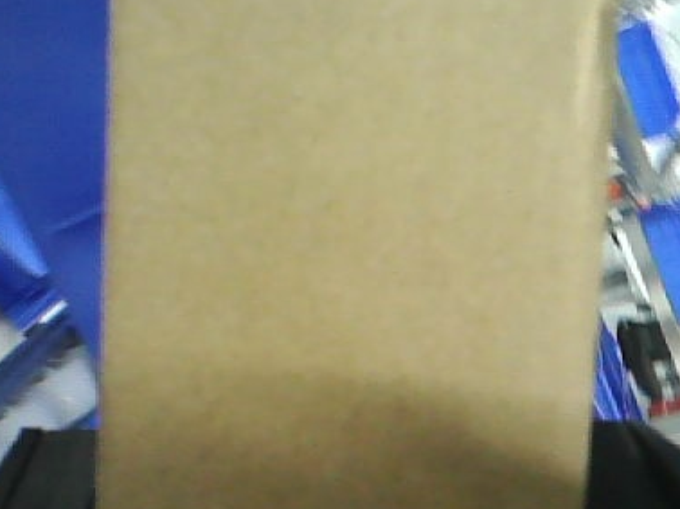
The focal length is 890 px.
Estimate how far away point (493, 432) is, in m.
0.09
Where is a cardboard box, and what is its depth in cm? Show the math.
Location: (358, 254)
Edge pixels: (108, 264), (597, 278)
Size in pixels = √((597 − 108)² + (278 − 264)²) = 489 px
Real size ≈ 4.8 cm
Distance = focal length × real size ÷ size in pixels = 890 × 4.8 ÷ 489 = 8.7 cm
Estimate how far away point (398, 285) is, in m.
0.09
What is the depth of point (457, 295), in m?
0.09
